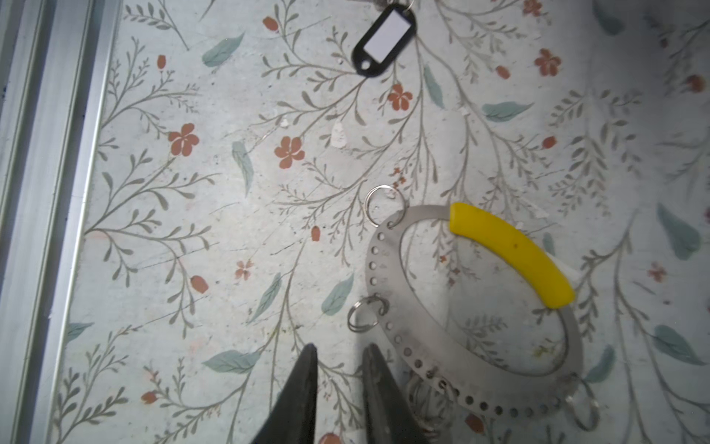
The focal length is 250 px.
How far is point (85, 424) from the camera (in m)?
0.13
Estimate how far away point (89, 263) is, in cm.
14.1
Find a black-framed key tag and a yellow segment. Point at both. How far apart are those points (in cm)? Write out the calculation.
Black-framed key tag: pixel (388, 36), depth ≈ 15.2 cm
Yellow segment: pixel (474, 224), depth ≈ 14.1 cm
Difference in the image plane ≈ 11.7 cm
Depth difference = 15.2 - 14.1 = 1.1 cm
Total distance = √(difference in the image plane² + depth difference²) = √(11.7² + 1.1²) = 11.8 cm
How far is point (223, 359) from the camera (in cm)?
13.7
